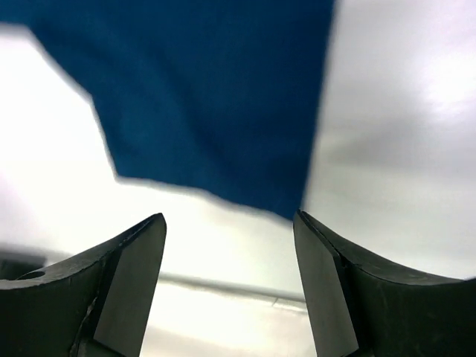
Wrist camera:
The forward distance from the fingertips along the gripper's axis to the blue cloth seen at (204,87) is 81 mm.
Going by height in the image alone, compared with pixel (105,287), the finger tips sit higher.
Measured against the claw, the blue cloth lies left.
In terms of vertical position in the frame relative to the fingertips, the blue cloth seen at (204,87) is further up.
